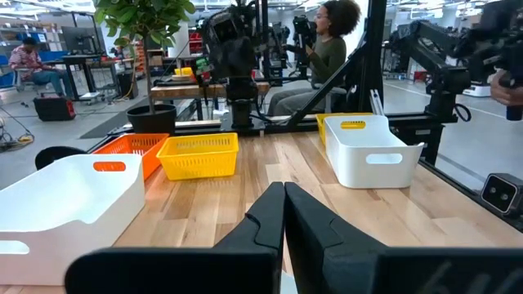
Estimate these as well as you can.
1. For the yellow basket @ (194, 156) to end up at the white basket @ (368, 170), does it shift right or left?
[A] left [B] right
B
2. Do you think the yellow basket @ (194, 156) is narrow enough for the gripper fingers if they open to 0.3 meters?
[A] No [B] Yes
B
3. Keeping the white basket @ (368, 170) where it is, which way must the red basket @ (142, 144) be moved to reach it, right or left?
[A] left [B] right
B
